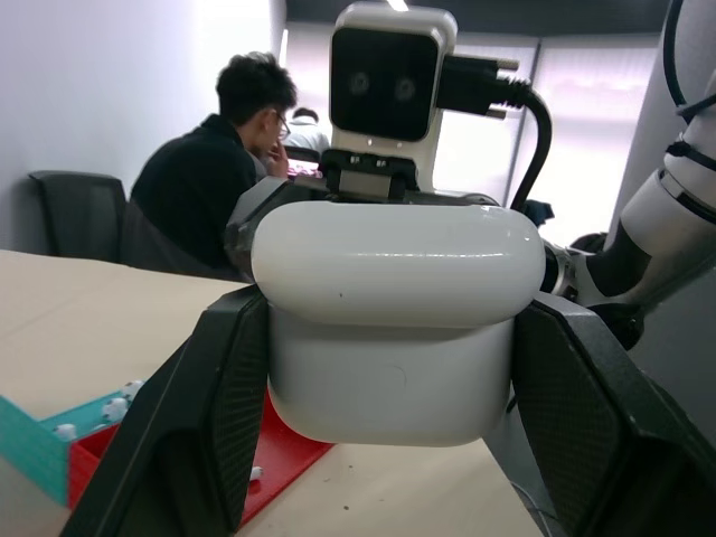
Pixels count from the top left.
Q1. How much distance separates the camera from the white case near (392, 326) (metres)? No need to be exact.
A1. about 0.08m

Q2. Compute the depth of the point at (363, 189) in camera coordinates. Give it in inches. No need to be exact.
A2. about 6in

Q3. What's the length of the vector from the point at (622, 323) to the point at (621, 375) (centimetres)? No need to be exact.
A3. about 27cm

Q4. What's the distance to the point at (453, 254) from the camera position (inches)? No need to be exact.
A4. about 3in

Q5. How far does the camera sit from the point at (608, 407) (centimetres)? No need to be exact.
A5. about 6cm

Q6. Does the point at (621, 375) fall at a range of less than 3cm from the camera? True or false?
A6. false

